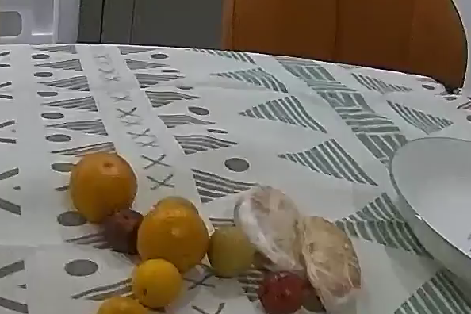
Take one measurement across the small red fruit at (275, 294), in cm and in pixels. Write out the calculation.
Actual size ≈ 2.5 cm
Edge pixels: (258, 294), (307, 294)
Apparent size = 307 − 258 = 49 px
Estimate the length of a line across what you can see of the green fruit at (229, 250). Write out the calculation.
Actual size ≈ 2.7 cm
Edge pixels: (222, 227), (238, 275)
Apparent size = √((238 − 222)² + (275 − 227)²) = 51 px
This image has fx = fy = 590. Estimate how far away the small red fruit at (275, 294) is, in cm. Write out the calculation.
Distance = focal length × actual size ÷ apparent size = 590 × 2.5 ÷ 49 = 30.1 cm
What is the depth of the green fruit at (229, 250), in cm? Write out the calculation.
Distance = focal length × actual size ÷ apparent size = 590 × 2.7 ÷ 51 = 31.2 cm
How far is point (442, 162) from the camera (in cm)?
42.0
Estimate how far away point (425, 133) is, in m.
0.52
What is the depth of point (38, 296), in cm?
29.7
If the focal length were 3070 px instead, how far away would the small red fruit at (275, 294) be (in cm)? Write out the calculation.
Distance = focal length × actual size ÷ apparent size = 3070 × 2.5 ÷ 49 = 156.6 cm
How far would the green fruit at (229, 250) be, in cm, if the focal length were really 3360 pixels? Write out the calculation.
Distance = focal length × actual size ÷ apparent size = 3360 × 2.7 ÷ 51 = 177.9 cm
